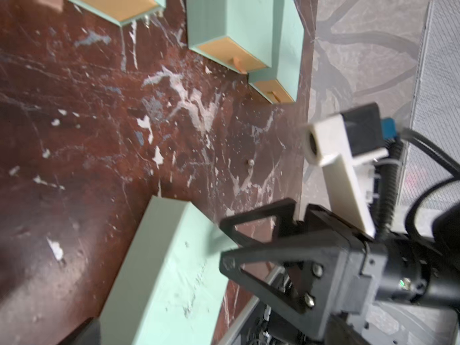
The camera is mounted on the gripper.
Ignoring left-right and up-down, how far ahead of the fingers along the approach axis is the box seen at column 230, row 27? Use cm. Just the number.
13.0
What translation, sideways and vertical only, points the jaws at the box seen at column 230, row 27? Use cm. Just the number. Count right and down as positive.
[1.3, -11.8]
